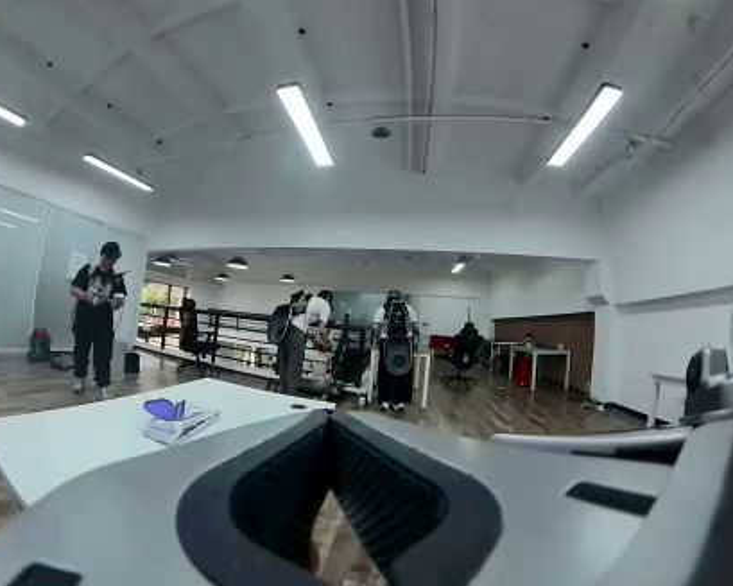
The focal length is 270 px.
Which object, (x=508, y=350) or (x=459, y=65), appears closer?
(x=459, y=65)

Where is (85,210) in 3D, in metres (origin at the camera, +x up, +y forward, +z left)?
(1.301, 2.793, 4.422)

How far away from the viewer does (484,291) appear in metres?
5.336

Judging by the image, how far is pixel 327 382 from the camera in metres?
3.243

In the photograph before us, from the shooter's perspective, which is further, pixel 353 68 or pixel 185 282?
pixel 185 282

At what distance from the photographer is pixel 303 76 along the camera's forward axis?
231.1 centimetres

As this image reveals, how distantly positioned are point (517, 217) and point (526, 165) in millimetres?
740

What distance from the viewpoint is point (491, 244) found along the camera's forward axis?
3.540 m

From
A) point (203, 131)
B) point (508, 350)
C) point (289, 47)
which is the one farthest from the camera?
point (508, 350)

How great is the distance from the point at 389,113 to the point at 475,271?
3508mm

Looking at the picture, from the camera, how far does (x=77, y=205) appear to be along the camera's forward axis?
265.4 cm

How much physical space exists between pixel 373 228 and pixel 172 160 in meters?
3.605

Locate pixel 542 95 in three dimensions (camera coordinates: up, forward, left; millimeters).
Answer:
(2016, 2250, -1926)

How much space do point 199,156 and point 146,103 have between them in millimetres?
1330

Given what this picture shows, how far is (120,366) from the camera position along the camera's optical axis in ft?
9.242

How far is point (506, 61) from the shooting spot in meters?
1.936

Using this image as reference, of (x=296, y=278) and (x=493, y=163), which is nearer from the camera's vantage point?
(x=493, y=163)

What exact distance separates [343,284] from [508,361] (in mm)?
4032

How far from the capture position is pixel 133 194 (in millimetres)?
3671

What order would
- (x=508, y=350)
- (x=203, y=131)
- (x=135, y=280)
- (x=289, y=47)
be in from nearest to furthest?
1. (x=289, y=47)
2. (x=203, y=131)
3. (x=135, y=280)
4. (x=508, y=350)

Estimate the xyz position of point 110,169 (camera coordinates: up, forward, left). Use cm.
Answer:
(162.3, 235.9, 328.7)

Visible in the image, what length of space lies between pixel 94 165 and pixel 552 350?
8.620m

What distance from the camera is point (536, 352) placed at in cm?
451.0
